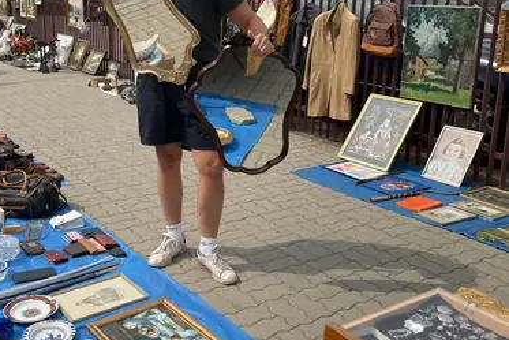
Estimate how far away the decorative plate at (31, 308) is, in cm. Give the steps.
Opposite edges: (6, 317), (56, 301)
Actual size ≈ 30.2 cm
Size in the image = √((56 − 6)² + (317 − 301)²) = 52 px
Focal length ≈ 600 px
Distance = focal length × actual size / size in the image = 600 × 30.2 / 52 = 348.5 cm
